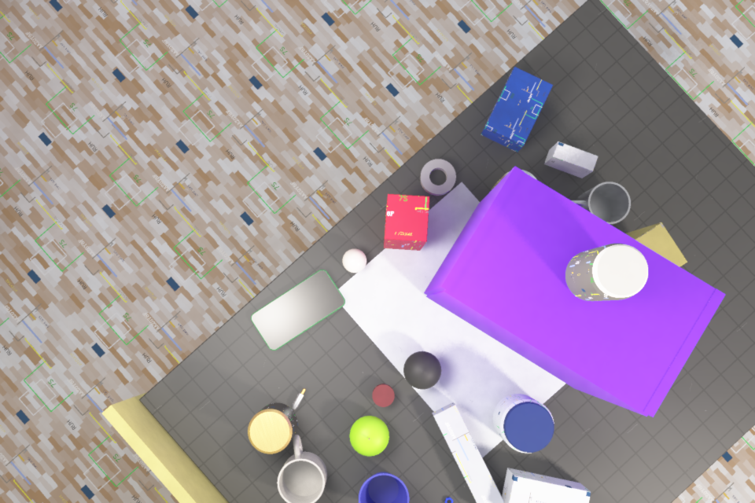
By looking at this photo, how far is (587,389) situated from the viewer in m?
1.358

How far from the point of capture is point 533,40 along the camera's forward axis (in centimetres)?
256.3

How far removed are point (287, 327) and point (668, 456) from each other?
0.718 m

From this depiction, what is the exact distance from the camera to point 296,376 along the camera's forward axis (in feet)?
5.173

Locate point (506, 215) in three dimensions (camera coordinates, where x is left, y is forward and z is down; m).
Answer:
(-0.172, 1.174, -0.048)

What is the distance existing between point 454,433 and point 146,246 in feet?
4.309

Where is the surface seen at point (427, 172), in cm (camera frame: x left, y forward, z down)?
(-9.0, 158.3, -14.2)

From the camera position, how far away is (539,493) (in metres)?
1.487

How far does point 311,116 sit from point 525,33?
67.1cm

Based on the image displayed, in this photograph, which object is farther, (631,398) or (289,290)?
(289,290)

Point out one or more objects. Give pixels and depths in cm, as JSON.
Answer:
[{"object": "ball", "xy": [354, 260], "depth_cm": 154.7}, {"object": "phone", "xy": [298, 310], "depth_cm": 157.6}]

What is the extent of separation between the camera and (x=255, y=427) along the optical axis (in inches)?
57.55

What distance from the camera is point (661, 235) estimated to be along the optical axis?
4.573 ft

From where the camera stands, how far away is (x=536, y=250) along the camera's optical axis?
1.171 metres

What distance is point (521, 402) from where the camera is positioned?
4.820ft

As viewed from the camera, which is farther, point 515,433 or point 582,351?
point 515,433

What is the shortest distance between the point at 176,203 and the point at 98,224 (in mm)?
230

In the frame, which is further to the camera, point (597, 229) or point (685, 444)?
point (685, 444)
